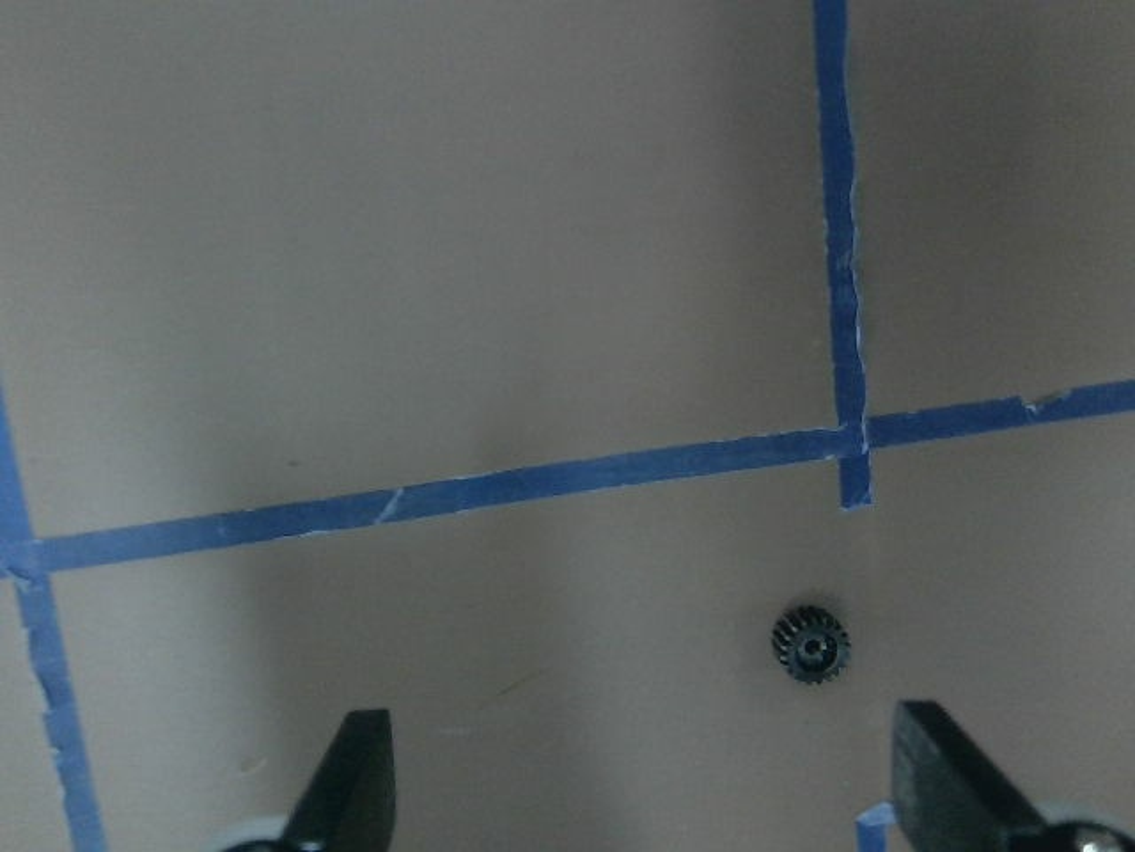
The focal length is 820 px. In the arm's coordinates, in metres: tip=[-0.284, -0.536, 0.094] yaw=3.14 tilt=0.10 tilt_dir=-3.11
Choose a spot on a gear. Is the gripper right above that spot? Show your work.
Gear: at (809, 639)
Spot straight below the gripper: (586, 587)
Gap right in the picture ≈ 0.069 m
Gap up in the picture ≈ -0.019 m
Picture right, in the arm's axes = (cos(yaw), sin(yaw)) = (cos(3.14), sin(3.14)) = (-1.000, 0.002)
Picture up, in the arm's axes = (-sin(yaw), cos(yaw)) = (-0.002, -1.000)
Move = gap right * picture right + gap up * picture up = 0.069 * (-1.000, 0.002) + (-0.019) * (-0.002, -1.000) = (-0.069, 0.019) m
New position = tip + move = (-0.284, -0.536) + (-0.069, 0.019) = (-0.353, -0.517) m
Length of the move = sqrt((-0.069)^2 + 0.019^2) = 0.072 m
Lined up (within 0.02 m)? 0.072 >= 0.02, so no
